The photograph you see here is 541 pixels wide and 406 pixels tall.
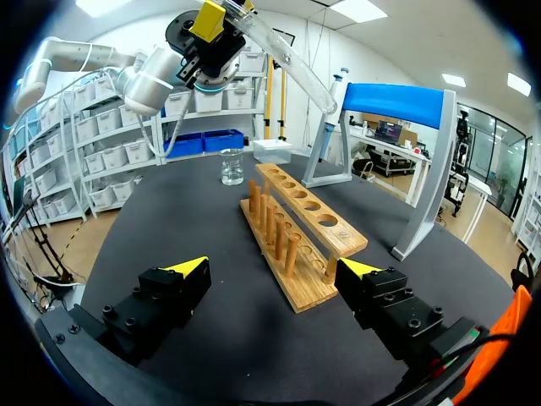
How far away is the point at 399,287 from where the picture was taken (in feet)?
0.201

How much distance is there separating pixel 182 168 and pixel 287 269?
1.807 ft

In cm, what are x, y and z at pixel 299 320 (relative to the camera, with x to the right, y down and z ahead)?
(2.7, 12.9, 15.2)

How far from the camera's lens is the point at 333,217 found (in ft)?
0.582

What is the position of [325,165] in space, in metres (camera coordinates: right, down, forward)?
(0.183, -0.115, 0.618)

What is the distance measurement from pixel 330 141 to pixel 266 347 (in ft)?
9.957

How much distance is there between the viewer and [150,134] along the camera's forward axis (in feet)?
5.646

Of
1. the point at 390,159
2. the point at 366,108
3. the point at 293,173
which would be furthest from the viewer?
the point at 390,159

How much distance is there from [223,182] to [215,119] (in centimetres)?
201.1

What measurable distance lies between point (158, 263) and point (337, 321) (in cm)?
24.6

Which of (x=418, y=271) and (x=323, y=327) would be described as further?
(x=418, y=271)

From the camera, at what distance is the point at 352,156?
2970 millimetres

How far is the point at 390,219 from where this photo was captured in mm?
316

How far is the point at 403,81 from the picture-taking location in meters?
2.895

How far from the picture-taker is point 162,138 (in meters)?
1.495

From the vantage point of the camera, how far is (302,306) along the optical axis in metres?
0.156

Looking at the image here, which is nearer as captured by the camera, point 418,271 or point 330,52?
point 418,271

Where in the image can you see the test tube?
(292, 63)
